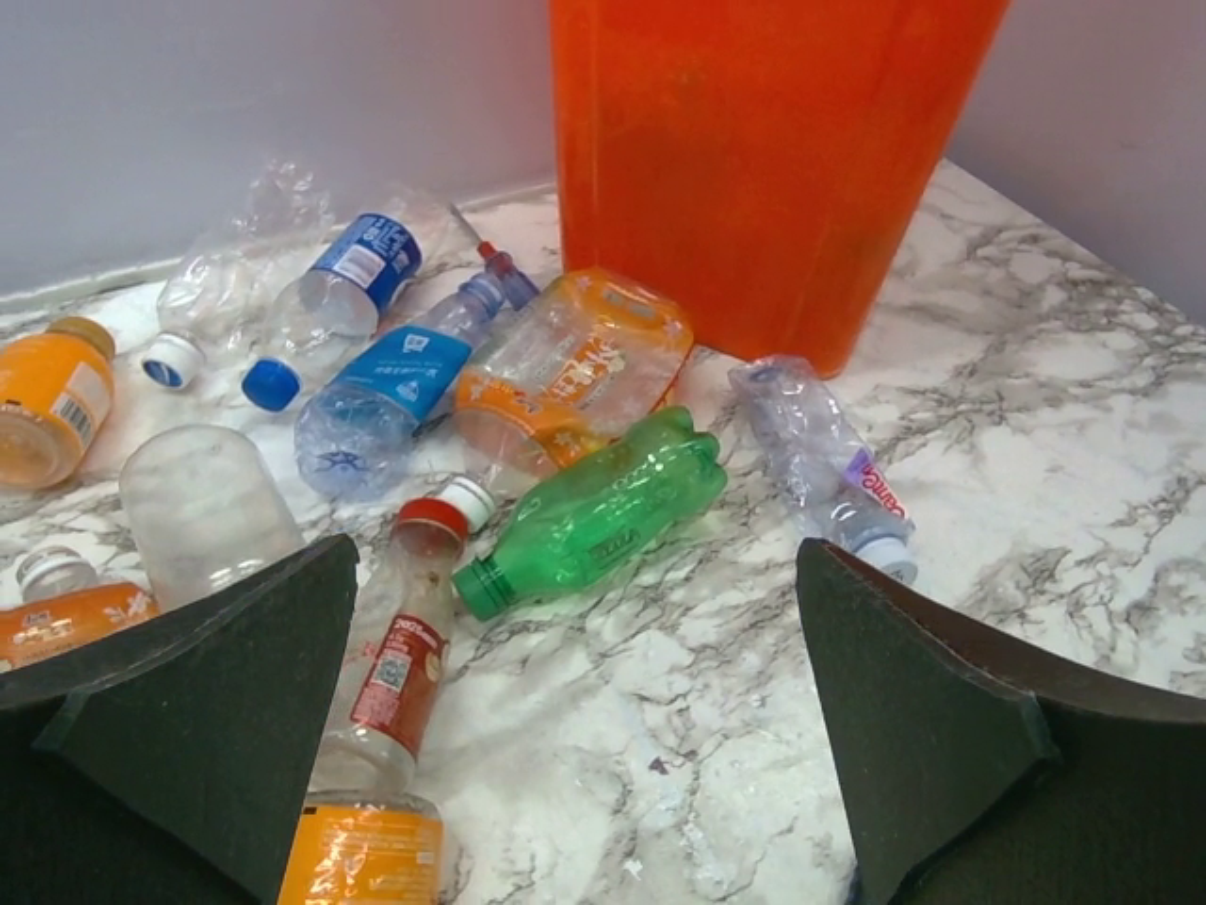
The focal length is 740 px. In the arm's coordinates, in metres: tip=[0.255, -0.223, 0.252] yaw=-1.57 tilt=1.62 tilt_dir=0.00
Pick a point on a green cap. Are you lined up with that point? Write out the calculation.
Green cap: at (479, 583)
Spot straight below the gripper: (557, 868)
Offset right in the image ≈ -0.045 m
Offset up in the image ≈ 0.125 m
Image right, in the arm's axes = (cos(yaw), sin(yaw)) = (cos(-1.57), sin(-1.57)) = (0.001, -1.000)
Image up, in the arm's axes = (-sin(yaw), cos(yaw)) = (1.000, 0.001)
Move = offset right × image right + offset up × image up = -0.045 × (0.001, -1.000) + 0.125 × (1.000, 0.001) = (0.125, 0.045) m
Target = tip + move = (0.255, -0.223) + (0.125, 0.045) = (0.380, -0.178) m
Distance to move = √(0.125² + 0.045²) = 0.133 m
Lined up (within 0.02 m)? 0.133 ≥ 0.02, so no
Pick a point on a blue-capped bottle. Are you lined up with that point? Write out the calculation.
Blue-capped bottle: at (325, 315)
Spot straight below the gripper: (557, 868)
Offset right in the image ≈ -0.172 m
Offset up in the image ≈ 0.324 m
Image right, in the arm's axes = (cos(yaw), sin(yaw)) = (cos(-1.57), sin(-1.57)) = (0.001, -1.000)
Image up, in the arm's axes = (-sin(yaw), cos(yaw)) = (1.000, 0.001)
Move = offset right × image right + offset up × image up = -0.172 × (0.001, -1.000) + 0.324 × (1.000, 0.001) = (0.324, 0.172) m
Target = tip + move = (0.255, -0.223) + (0.324, 0.172) = (0.579, -0.051) m
Distance to move = √(0.324² + 0.172²) = 0.367 m
Lined up (within 0.02 m)? 0.367 ≥ 0.02, so no
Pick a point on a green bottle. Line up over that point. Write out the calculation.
Green bottle: at (585, 519)
Spot straight below the gripper: (557, 868)
Offset right in the image ≈ 0.007 m
Offset up in the image ≈ 0.151 m
Image right, in the arm's axes = (cos(yaw), sin(yaw)) = (cos(-1.57), sin(-1.57)) = (0.001, -1.000)
Image up, in the arm's axes = (-sin(yaw), cos(yaw)) = (1.000, 0.001)
Move = offset right × image right + offset up × image up = 0.007 × (0.001, -1.000) + 0.151 × (1.000, 0.001) = (0.151, -0.007) m
Target = tip + move = (0.255, -0.223) + (0.151, -0.007) = (0.406, -0.230) m
Distance to move = √(0.151² + (-0.007)²) = 0.151 m
Lined up before moving (within 0.02 m)? 0.151 ≥ 0.02, so no
